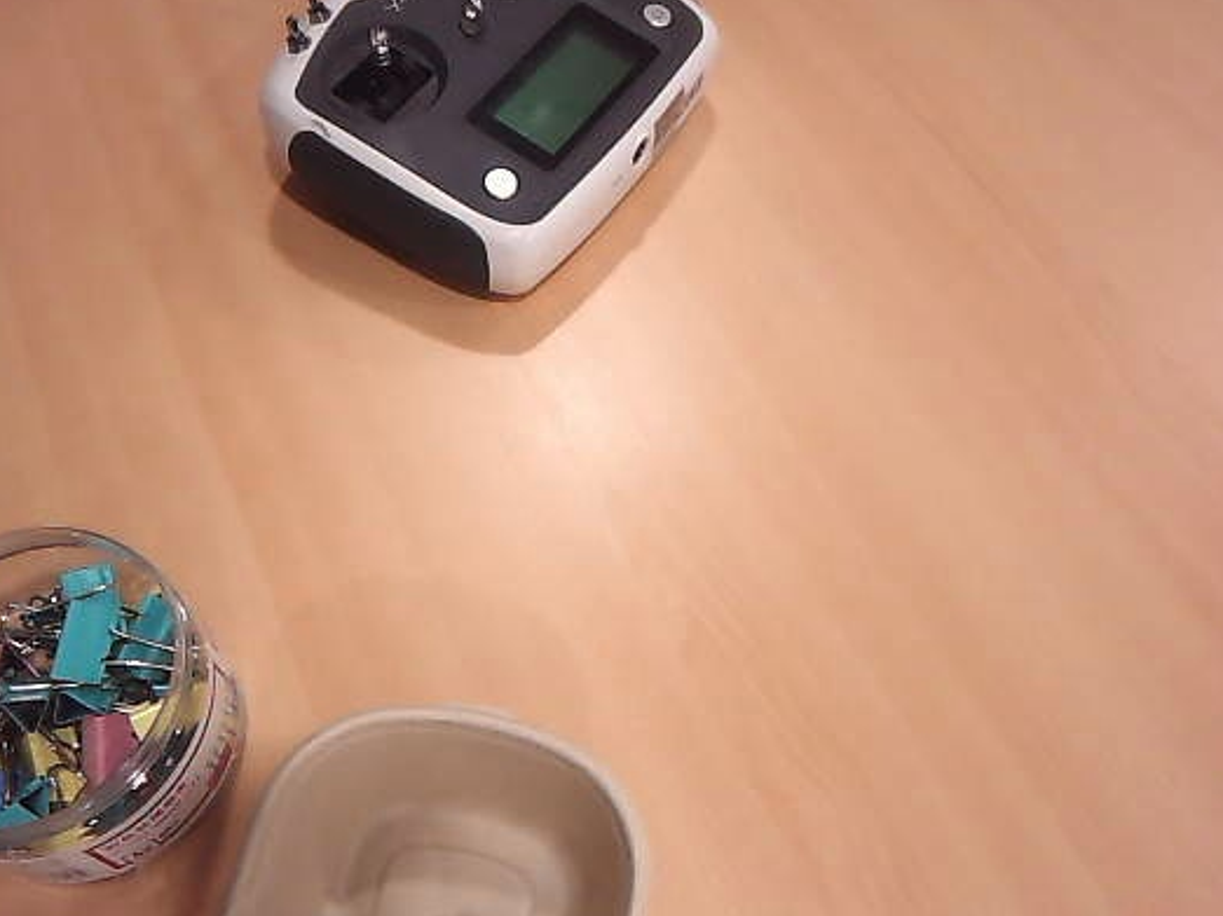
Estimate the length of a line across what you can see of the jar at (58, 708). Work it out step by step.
Actual size ≈ 10.3 cm
Endpoints: (13, 866), (109, 537)
Size in the image = √((109 - 13)² + (866 - 537)²) = 343 px
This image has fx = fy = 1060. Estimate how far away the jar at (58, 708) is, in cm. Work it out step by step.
Distance = focal length × actual size / size in the image = 1060 × 10.3 / 343 = 31.8 cm
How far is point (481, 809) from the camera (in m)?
0.34
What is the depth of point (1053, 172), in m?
0.47
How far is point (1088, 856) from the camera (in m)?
0.34
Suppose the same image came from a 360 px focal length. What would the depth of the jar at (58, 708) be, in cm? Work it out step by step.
Distance = focal length × actual size / size in the image = 360 × 10.3 / 343 = 10.8 cm
